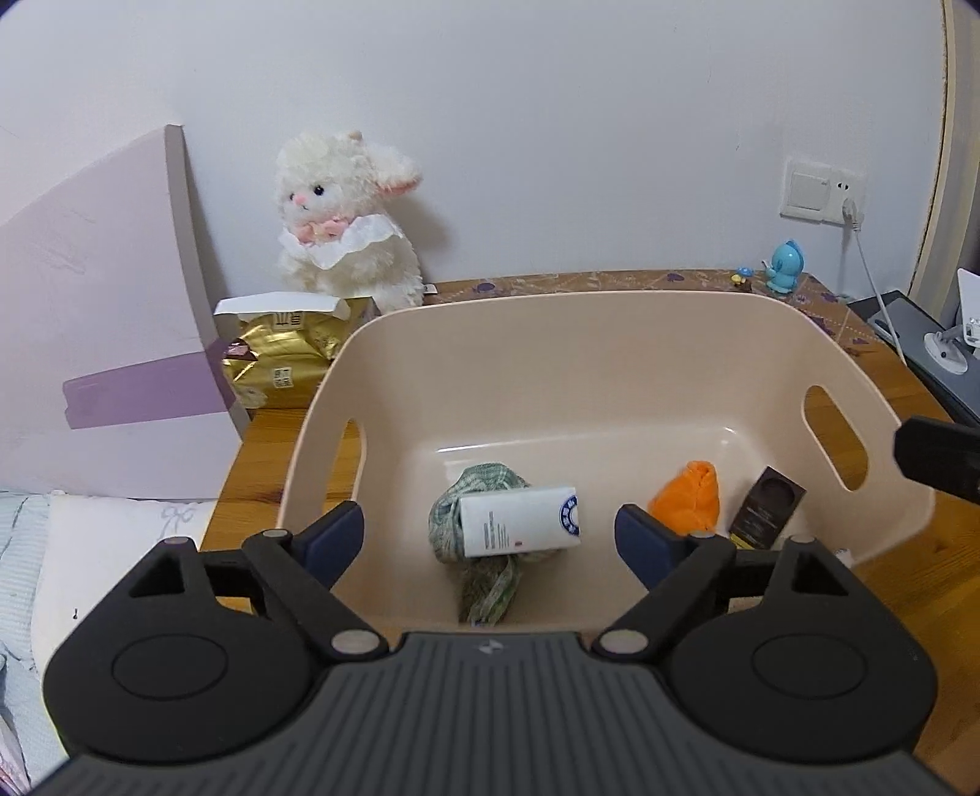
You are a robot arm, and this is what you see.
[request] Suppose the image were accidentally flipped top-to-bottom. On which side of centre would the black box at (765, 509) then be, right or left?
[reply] Right
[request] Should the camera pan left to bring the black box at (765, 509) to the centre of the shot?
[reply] No
